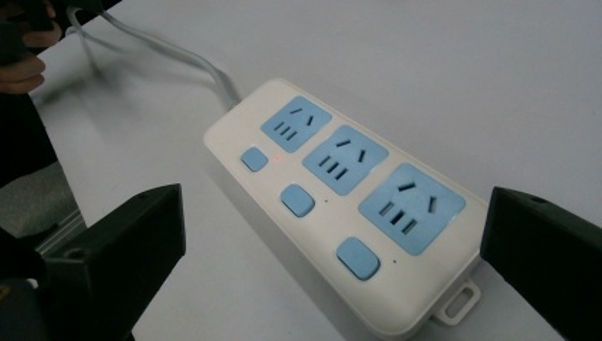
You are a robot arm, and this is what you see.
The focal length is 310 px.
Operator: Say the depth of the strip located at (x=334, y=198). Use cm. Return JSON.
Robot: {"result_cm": 15.0}
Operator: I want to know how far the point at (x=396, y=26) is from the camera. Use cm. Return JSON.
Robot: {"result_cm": 25.2}
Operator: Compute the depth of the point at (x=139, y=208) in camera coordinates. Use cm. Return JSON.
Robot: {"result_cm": 7.6}
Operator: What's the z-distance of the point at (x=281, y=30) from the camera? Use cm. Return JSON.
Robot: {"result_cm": 30.3}
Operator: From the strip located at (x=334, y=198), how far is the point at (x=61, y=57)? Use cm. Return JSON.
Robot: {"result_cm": 50.1}
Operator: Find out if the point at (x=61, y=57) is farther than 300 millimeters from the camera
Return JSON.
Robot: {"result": true}
